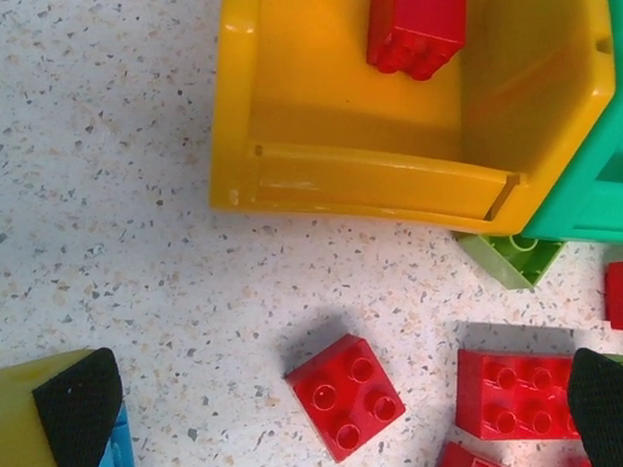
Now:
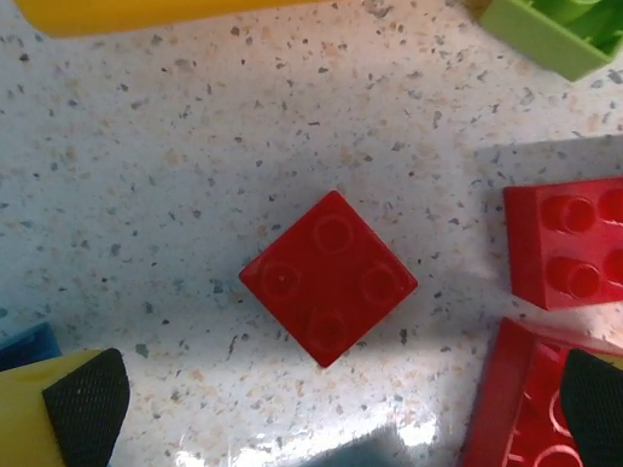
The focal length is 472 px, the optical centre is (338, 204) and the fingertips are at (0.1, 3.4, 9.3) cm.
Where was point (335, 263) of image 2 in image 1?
[359, 388]
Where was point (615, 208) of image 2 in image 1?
[527, 376]
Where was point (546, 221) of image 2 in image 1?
[487, 377]
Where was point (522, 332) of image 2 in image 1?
[464, 452]
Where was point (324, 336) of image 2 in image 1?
[343, 438]
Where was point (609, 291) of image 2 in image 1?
[519, 431]
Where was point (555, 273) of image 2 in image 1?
[489, 414]
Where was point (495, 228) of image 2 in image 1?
[450, 376]
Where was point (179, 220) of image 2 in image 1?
[242, 337]
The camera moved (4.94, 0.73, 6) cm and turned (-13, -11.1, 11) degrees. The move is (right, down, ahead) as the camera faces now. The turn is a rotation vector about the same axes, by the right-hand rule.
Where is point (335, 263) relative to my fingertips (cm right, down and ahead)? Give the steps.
In image 1: (359, 388)
Lens distortion: small
Corrected for the turn = (359, 388) rotated by (13, 11.1, -11) degrees = (473, 261)
Parallax in x = 473 - 335 = 138 px
Pixels from centre = 473 - 338 = 135 px
Depth = (focal length * move right - pixels from centre * move ahead) / parallax = (472 * 4.94 - 135 * 6) / 138 = (2331.68 - 810) / 138 = 1521.68 / 138 = 11.0 cm
Right of the camera = (x - centre x) * depth / focal length = (335 - 338) * 11.0 / 472 = -0.1 cm
Down from the camera = (y - centre y) * depth / focal length = (263 - 204) * 11.0 / 472 = 1.4 cm
Offset = (right, down, depth) - fingertips = (-0.1, 1.4, 11.0) - (0.1, 3.4, 9.3) = (-0.2, -2.0, 1.7) cm
Between the fingers? no
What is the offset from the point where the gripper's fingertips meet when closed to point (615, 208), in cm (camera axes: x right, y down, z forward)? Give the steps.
In image 1: (527, 376)
Lens distortion: small
Corrected for the turn = (527, 376) rotated by (13, 11.1, -11) degrees = (653, 225)
Parallax in x = 653 - 615 = 38 px
Pixels from centre = 653 - 338 = 315 px
Depth = (focal length * move right - pixels from centre * move ahead) / parallax = (472 * 4.94 - 315 * 6) / 38 = (2331.68 - 1890) / 38 = 441.68 / 38 = 11.6 cm
Right of the camera = (x - centre x) * depth / focal length = (615 - 338) * 11.6 / 472 = 6.8 cm
Down from the camera = (y - centre y) * depth / focal length = (208 - 204) * 11.6 / 472 = 0.1 cm
Offset = (right, down, depth) - fingertips = (6.8, 0.1, 11.6) - (0.1, 3.4, 9.3) = (6.7, -3.3, 2.3) cm
Between the fingers? no
